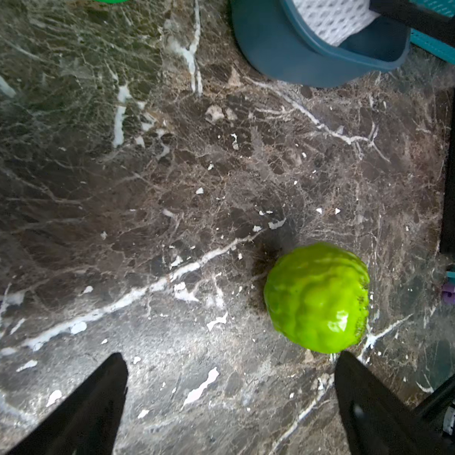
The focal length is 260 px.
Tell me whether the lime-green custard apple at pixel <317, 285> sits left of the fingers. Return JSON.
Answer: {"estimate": false}
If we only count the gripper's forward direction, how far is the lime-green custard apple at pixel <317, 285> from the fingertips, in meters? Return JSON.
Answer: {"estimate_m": 0.066}
